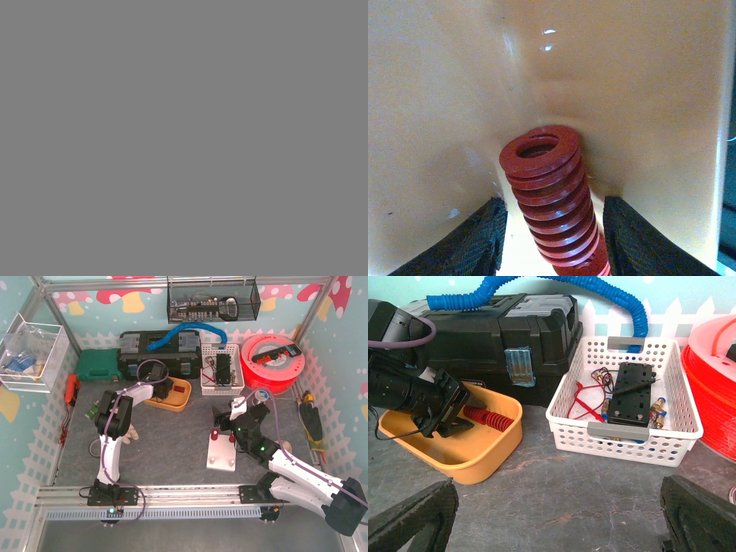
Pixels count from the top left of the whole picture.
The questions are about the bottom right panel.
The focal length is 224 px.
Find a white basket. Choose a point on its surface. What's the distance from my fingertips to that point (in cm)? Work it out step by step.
Where the fingertips would meet: at (552, 489), depth ≈ 9.6 cm
White basket: at (626, 437), depth ≈ 29.1 cm
Forward = object depth − fingertip depth = 29.1 − 9.6 = 19.5 cm
Right of the fingertips ≈ 9.9 cm
Down from the fingertips ≈ -0.1 cm
Total distance = √(forward² + right² + down²) = √(19.5² + 9.9² + (-0.1)²) = 21.9 cm
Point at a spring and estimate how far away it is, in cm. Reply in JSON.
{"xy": [488, 419], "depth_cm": 41.3}
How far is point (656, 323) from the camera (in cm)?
47.8
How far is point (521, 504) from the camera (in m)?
0.313
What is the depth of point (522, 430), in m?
0.382
